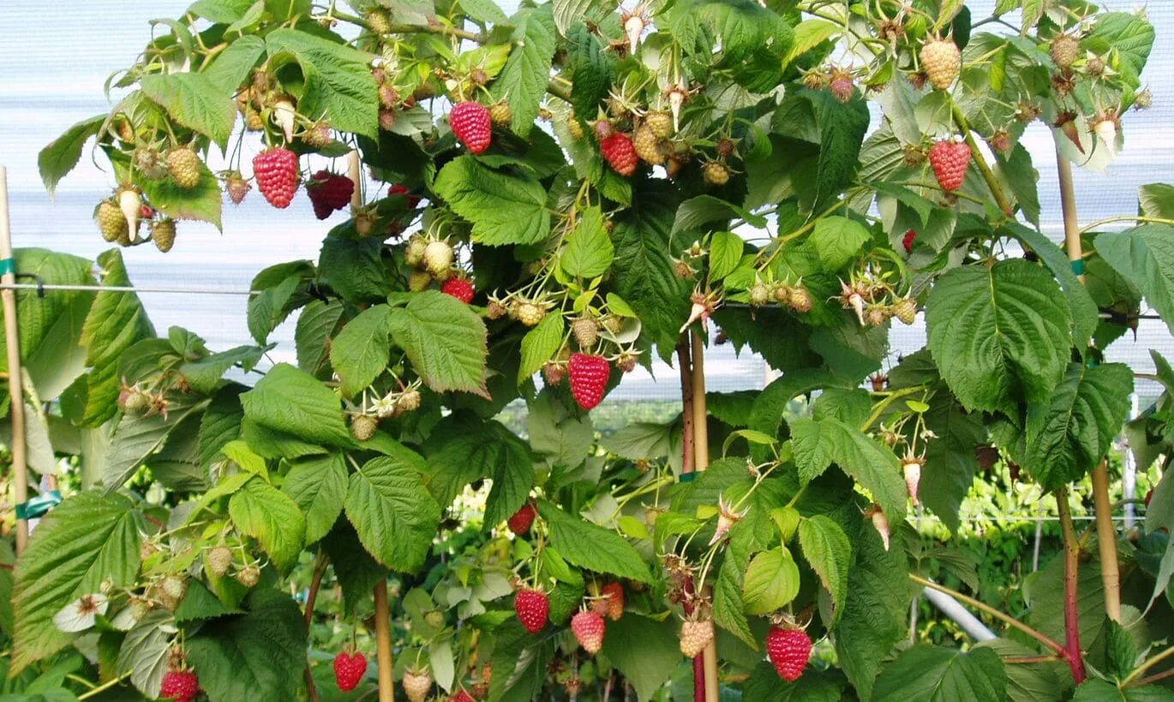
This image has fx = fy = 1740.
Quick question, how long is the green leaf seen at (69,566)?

12.2cm

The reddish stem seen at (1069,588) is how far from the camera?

109.3cm

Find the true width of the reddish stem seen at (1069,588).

0.7cm

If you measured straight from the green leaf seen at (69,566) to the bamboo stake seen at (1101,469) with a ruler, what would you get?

62.7cm

